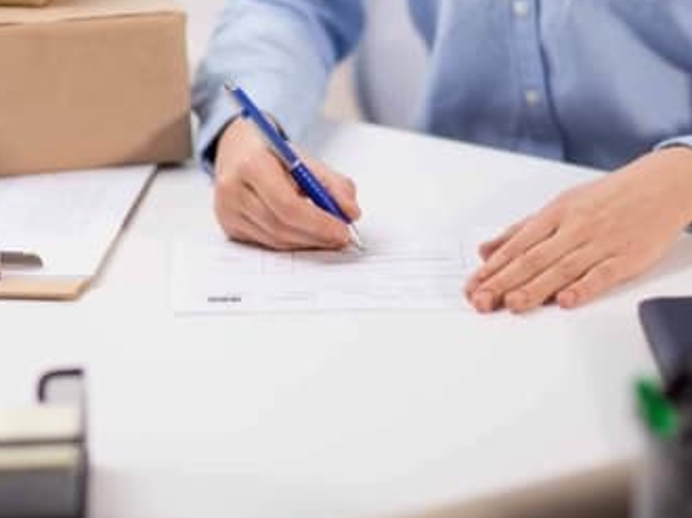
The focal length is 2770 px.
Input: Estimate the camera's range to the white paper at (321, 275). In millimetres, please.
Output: About 1680 mm from the camera.
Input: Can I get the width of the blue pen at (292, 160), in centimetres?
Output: I'd estimate 1.0 cm.
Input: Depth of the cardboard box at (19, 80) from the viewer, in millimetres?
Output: The depth is 1806 mm.
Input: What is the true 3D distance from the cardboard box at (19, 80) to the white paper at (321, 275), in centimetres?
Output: I get 26.2 cm.
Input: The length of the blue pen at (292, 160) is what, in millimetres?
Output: My estimate is 132 mm.
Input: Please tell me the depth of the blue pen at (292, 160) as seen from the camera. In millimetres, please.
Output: Close to 1749 mm.
